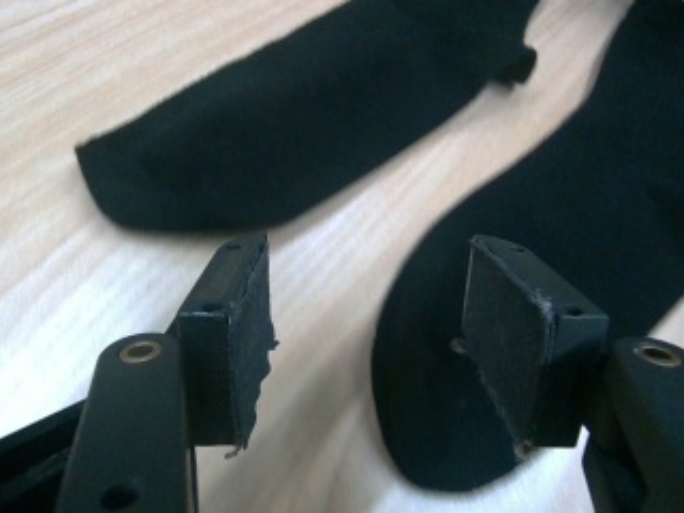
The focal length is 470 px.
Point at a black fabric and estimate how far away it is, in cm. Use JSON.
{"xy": [625, 201], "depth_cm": 18.4}
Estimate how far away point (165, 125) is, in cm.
16.6
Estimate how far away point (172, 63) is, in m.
0.193
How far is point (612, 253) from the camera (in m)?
0.174
